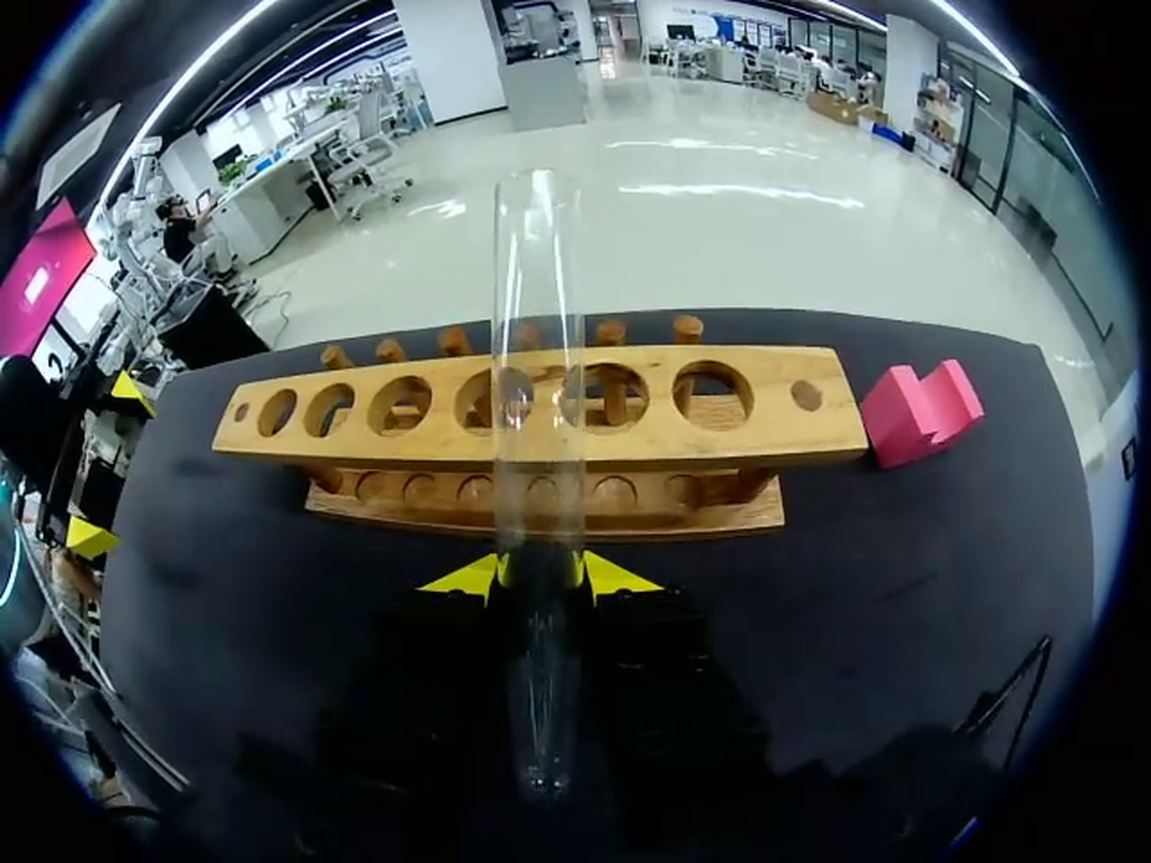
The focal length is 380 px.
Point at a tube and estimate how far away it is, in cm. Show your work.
Location: (536, 322)
Endpoints: (495, 488), (583, 487)
Size in the image = √((583 - 495)² + (488 - 487)²) = 88 px
True size ≈ 2.0 cm
Depth = focal length × true size / size in the image = 380 × 2.0 / 88 = 8.6 cm
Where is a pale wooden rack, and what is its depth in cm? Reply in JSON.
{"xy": [392, 444], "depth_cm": 10.1}
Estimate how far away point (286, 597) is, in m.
0.157
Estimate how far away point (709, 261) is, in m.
1.471
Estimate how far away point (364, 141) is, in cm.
200.2
